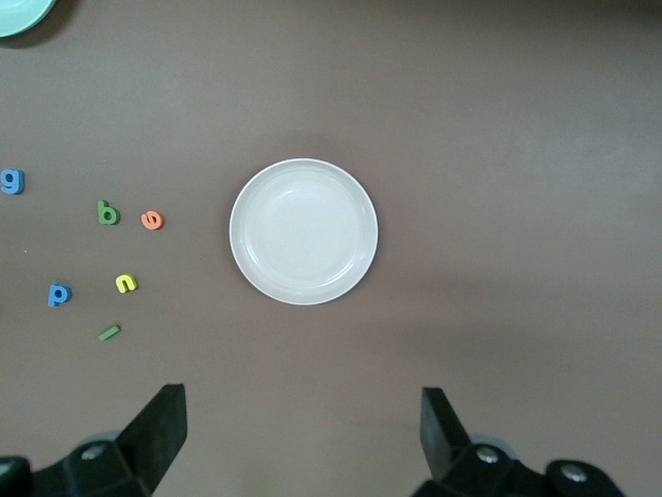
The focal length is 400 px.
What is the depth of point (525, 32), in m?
0.52
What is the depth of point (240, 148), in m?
0.54
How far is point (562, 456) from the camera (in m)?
0.63
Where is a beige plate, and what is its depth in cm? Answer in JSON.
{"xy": [303, 231], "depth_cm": 55.6}
